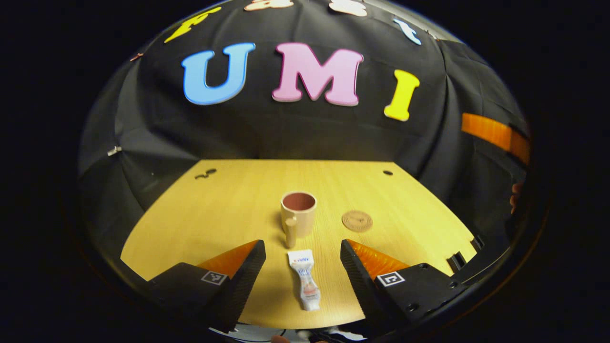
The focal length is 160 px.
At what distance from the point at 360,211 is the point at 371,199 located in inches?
3.90

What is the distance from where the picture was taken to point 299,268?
9.58 inches

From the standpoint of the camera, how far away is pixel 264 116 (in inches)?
22.81

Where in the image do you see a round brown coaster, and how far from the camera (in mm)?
(357, 221), 393 mm

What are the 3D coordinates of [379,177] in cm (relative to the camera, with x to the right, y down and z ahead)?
(34.3, 0.9, 64.7)

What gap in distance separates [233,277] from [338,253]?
28.5 centimetres

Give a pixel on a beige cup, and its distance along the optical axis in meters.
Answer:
(299,212), 0.290 meters

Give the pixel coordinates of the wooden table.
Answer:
(214, 210)

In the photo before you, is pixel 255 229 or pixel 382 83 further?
pixel 382 83

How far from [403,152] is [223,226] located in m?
0.918

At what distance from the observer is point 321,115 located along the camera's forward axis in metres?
0.595

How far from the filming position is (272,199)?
0.466 meters

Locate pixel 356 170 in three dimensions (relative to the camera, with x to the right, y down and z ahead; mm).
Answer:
(249, -32, 703)

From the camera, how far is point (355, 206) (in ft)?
1.503

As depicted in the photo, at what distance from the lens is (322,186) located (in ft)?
1.822

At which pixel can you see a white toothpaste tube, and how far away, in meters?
(305,285), 0.207 meters

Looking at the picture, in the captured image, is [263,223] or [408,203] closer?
[263,223]

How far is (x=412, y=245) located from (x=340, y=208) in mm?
259

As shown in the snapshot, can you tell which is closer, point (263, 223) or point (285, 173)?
point (263, 223)

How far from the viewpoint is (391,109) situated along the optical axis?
1.902 ft

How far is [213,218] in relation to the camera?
0.357 meters
